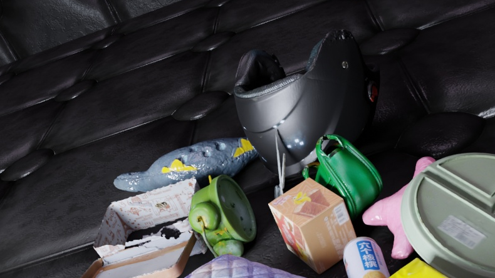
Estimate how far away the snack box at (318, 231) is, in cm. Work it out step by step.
Edge pixels: (290, 188), (337, 262)
Real size ≈ 12.8 cm
Apparent size = √((337 − 290)² + (262 − 188)²) = 88 px
Focal length ≈ 570 px
Distance = focal length × real size ÷ apparent size = 570 × 12.8 ÷ 88 = 82.9 cm
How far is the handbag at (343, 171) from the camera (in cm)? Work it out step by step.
Edge pixels: (317, 142), (374, 202)
Real size ≈ 12.4 cm
Apparent size = √((374 − 317)² + (202 − 142)²) = 83 px
Distance = focal length × real size ÷ apparent size = 570 × 12.4 ÷ 83 = 85.2 cm
